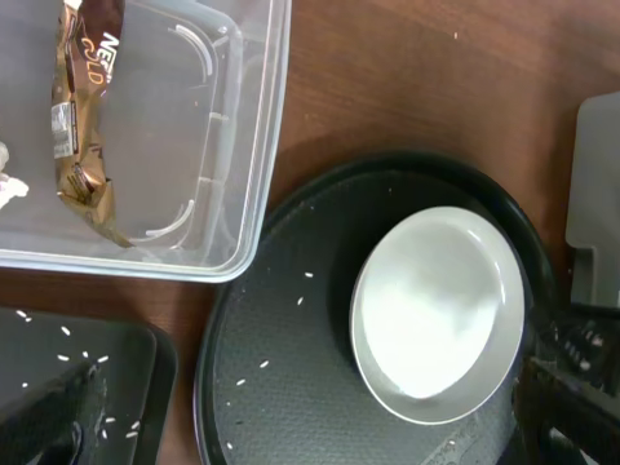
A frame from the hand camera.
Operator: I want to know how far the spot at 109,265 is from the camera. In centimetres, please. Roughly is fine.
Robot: Maybe 27 centimetres.
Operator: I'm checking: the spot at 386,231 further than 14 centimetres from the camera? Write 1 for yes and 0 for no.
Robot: 1
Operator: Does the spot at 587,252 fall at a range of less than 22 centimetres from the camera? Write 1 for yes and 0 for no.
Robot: 0
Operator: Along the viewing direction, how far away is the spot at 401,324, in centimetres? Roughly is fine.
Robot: About 36 centimetres from the camera.
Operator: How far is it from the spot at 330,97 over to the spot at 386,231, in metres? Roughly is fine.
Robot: Straight line: 0.12 metres.
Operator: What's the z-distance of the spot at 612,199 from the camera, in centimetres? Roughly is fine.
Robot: Approximately 42 centimetres.
